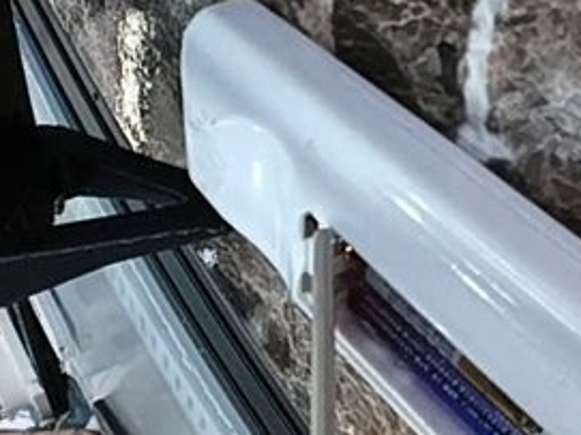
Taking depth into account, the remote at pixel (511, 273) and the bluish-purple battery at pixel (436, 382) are 2.9 cm apart.
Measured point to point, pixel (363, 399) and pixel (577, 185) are 9.9 cm apart.
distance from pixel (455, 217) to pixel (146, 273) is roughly 22.5 cm
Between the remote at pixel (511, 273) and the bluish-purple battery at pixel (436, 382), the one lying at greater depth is the bluish-purple battery.
